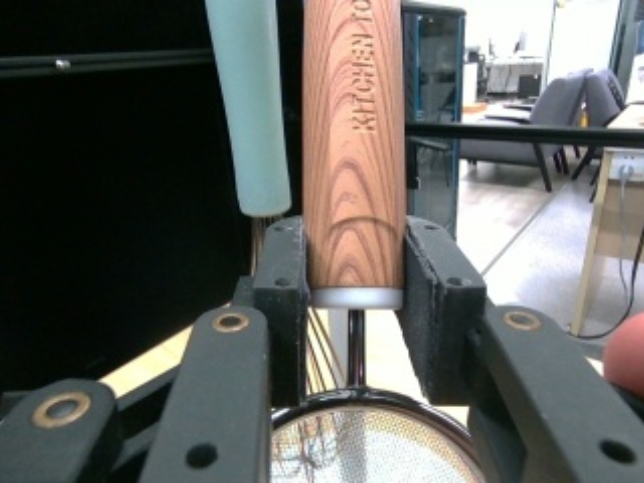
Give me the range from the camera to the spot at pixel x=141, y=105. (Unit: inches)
About 46.5 inches.
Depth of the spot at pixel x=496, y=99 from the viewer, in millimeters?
About 4637 millimeters.
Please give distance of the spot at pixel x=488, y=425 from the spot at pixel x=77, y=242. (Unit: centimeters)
About 125.9 centimeters.
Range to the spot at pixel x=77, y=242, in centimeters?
About 114.1 centimeters.
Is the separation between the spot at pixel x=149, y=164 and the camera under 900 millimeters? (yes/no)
No.
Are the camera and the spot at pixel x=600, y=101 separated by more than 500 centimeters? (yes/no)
No.
